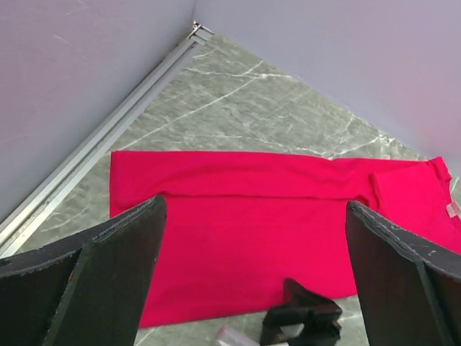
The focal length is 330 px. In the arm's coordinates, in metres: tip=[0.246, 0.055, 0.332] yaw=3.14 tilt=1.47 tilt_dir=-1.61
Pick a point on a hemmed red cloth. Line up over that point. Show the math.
Hemmed red cloth: at (256, 219)
Going straight down, the gripper lands at: (166, 315)
Error right in the picture ≈ 0.109 m
Error up in the picture ≈ 0.144 m
Picture right, in the arm's axes = (cos(yaw), sin(yaw)) = (cos(3.14), sin(3.14)) = (-1.000, 0.002)
Picture up, in the arm's axes = (-sin(yaw), cos(yaw)) = (-0.002, -1.000)
Move = error right × picture right + error up × picture up = 0.109 × (-1.000, 0.002) + 0.144 × (-0.002, -1.000) = (-0.109, -0.144) m
Target = tip + move = (0.246, 0.055) + (-0.109, -0.144) = (0.137, -0.089) m
Length of the move = √((-0.109)² + (-0.144)²) = 0.181 m
Already lined up (within 0.02 m)? 0.181 ≥ 0.02, so no
